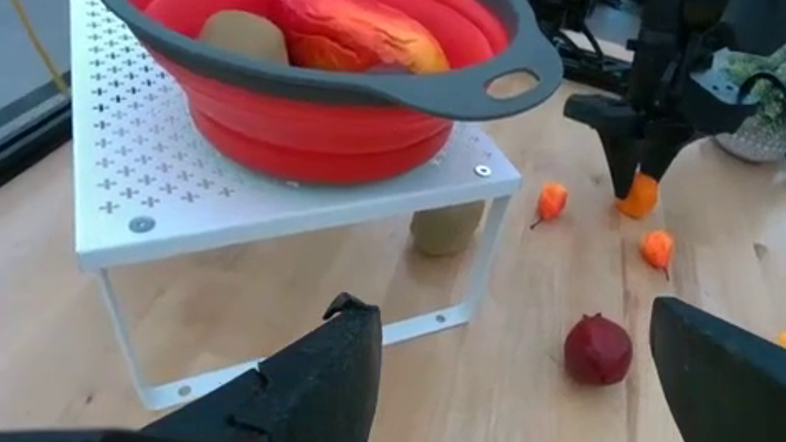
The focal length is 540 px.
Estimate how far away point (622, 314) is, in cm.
43.5
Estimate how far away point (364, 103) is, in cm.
20.2
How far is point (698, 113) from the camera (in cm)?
43.8
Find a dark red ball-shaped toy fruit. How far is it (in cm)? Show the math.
Location: (599, 348)
Opposite edges: (599, 314), (599, 384)
Size in the image = 384 - 314 = 70 px
Actual size ≈ 4.7 cm
Depth = focal length × actual size / size in the image = 540 × 4.7 / 70 = 36.3 cm
